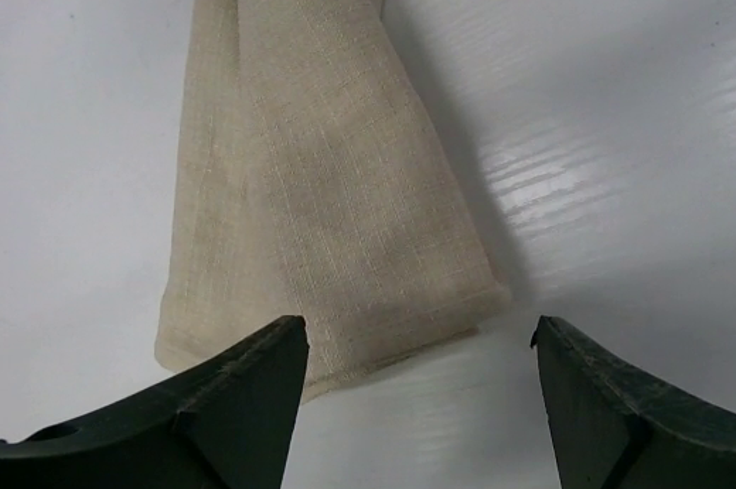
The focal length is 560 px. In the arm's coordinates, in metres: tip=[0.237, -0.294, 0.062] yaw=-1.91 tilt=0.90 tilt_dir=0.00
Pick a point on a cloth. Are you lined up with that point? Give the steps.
Cloth: at (320, 209)
Spot straight below the gripper: (466, 310)
Gap right in the picture ≈ -0.051 m
Gap up in the picture ≈ 0.034 m
Picture right, in the arm's axes = (cos(yaw), sin(yaw)) = (cos(-1.91), sin(-1.91)) = (-0.333, -0.943)
Picture up, in the arm's axes = (-sin(yaw), cos(yaw)) = (0.943, -0.333)
Move = gap right × picture right + gap up × picture up = -0.051 × (-0.333, -0.943) + 0.034 × (0.943, -0.333) = (0.049, 0.037) m
Goal = tip + move = (0.237, -0.294) + (0.049, 0.037) = (0.286, -0.257) m
Length of the move = √(0.049² + 0.037²) = 0.061 m
Lined up (within 0.02 m)? 0.061 ≥ 0.02, so no
